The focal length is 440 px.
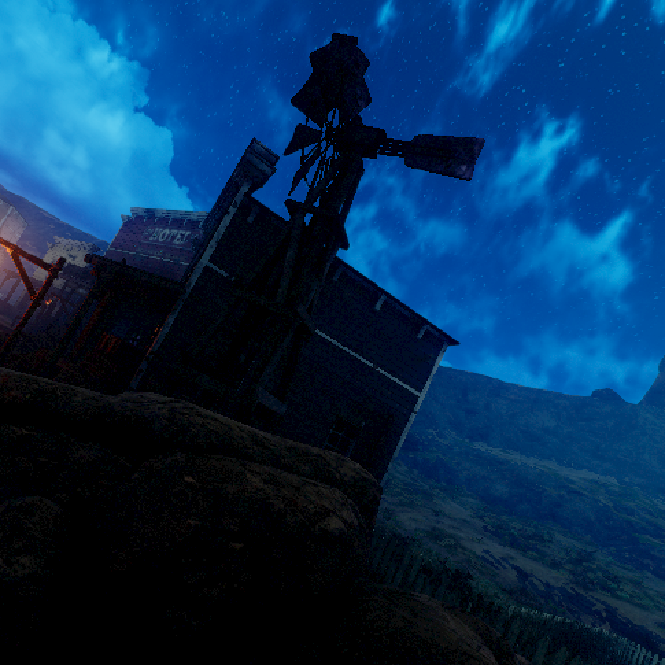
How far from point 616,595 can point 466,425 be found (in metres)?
42.0

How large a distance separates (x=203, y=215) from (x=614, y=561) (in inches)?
1567

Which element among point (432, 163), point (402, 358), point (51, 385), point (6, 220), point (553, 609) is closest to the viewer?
point (51, 385)

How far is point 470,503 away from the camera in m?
40.9

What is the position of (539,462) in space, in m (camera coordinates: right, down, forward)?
(26.19, 16.82, 56.82)

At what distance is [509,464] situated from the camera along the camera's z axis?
52.2 metres

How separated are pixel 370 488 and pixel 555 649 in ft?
41.8

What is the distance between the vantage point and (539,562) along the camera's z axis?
2732 centimetres

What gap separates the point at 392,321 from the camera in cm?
1396

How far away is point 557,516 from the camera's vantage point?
42460mm

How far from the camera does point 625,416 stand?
6838 centimetres

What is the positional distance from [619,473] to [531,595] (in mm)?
46140

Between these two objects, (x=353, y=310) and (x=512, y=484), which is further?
(x=512, y=484)

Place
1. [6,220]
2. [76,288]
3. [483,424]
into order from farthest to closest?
[483,424] → [6,220] → [76,288]

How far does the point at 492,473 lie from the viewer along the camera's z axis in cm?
4972

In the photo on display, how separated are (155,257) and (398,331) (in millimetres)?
23880

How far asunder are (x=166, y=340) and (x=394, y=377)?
695 centimetres

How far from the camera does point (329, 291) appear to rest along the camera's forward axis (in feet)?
42.9

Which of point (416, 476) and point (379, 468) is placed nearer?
point (379, 468)

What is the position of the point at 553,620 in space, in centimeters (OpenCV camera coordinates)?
(538, 707, 1061)

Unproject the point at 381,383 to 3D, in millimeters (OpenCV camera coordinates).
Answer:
(1508, 1631, 13709)

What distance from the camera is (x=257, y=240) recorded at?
479 inches
